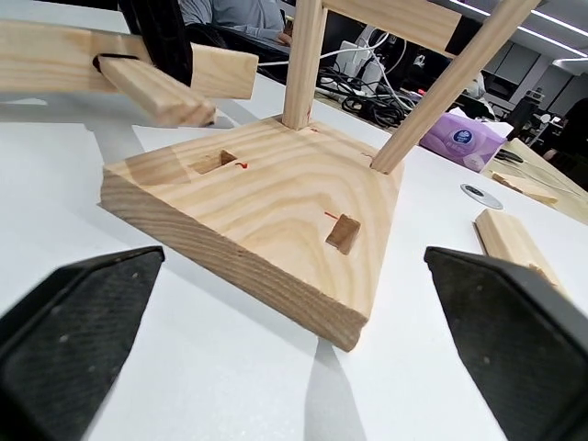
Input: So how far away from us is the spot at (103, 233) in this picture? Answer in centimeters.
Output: 13.3 cm.
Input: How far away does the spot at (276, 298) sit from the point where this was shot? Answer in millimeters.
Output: 127 mm.
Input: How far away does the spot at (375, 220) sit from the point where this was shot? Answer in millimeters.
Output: 178 mm.
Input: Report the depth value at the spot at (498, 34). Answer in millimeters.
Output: 186 mm.
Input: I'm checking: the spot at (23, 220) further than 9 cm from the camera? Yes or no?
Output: Yes.
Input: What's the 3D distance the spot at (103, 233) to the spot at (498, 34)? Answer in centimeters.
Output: 27.1 cm.
